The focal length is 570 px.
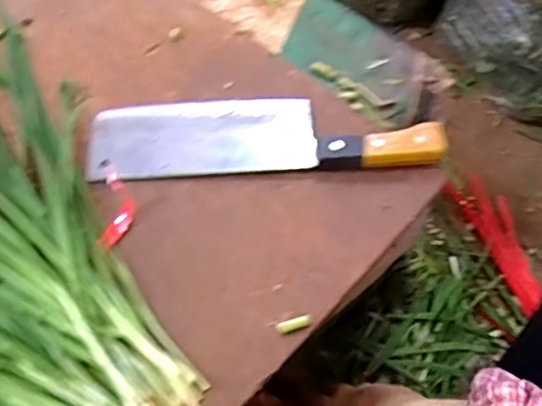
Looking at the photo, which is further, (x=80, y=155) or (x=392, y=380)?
(x=392, y=380)

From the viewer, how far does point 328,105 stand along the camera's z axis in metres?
0.473

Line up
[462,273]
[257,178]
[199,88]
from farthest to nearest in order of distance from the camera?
1. [462,273]
2. [199,88]
3. [257,178]

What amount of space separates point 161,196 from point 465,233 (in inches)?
22.07

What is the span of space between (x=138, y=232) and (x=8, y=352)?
116mm

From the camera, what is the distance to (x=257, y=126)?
45.3 centimetres

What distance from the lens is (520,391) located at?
406mm

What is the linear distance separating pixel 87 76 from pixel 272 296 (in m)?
0.250

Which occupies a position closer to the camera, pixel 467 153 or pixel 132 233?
pixel 132 233

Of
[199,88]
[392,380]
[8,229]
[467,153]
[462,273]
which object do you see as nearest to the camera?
[8,229]

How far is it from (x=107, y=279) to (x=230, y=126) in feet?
0.513

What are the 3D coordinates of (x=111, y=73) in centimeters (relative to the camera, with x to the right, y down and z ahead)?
(-13.6, -11.1, 49.1)

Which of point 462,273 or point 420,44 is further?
point 420,44

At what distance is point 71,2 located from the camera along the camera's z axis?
52.9cm

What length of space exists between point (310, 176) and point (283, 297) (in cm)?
9.6

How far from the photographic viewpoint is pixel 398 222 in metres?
0.424

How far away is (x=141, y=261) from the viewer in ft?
1.308

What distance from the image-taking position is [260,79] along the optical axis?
1.590ft

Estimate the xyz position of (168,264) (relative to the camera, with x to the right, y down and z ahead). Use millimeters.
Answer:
(-71, 43, 398)

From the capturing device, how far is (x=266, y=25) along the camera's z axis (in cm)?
53.0

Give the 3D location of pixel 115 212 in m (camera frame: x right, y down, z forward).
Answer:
(-0.112, 0.007, 0.415)

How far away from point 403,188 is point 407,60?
140mm

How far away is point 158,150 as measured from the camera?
450mm
